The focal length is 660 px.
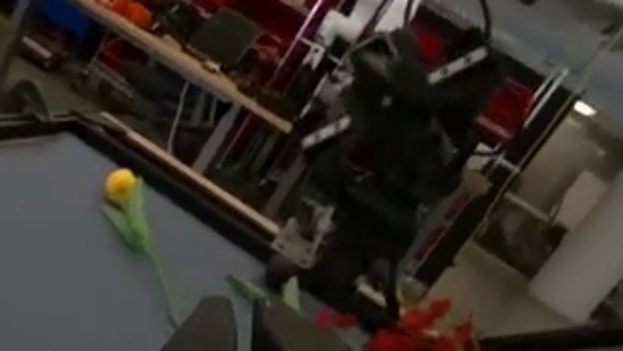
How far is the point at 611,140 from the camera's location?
508.6 centimetres

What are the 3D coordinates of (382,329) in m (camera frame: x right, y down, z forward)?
(0.077, 0.175, 0.755)

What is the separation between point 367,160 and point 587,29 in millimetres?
4922

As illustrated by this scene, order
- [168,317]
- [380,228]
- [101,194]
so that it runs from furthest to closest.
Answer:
[380,228], [101,194], [168,317]

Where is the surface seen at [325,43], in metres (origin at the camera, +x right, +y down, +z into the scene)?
(0.050, -0.608, 3.137)

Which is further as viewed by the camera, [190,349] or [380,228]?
[380,228]

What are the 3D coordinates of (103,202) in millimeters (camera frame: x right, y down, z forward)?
(-209, 27, 634)

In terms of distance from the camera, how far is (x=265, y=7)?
479.5 cm

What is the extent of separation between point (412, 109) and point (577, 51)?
16.210 ft

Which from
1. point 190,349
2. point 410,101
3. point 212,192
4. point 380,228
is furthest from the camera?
point 212,192

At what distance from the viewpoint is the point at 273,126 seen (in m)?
3.229

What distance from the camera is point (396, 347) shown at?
715mm

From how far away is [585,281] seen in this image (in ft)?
16.857

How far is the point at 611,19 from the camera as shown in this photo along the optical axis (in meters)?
5.059

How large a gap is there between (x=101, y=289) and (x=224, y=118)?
293.6 cm

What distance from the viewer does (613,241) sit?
512.1 cm

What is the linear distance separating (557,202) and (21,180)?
196.82 inches

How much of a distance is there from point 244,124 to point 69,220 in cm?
291.3

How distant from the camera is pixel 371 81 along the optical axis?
566 millimetres

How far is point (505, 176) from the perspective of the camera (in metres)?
5.082

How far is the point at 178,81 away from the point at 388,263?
10.198 ft

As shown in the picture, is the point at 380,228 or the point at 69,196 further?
the point at 380,228

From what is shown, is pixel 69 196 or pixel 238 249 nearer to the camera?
pixel 69 196
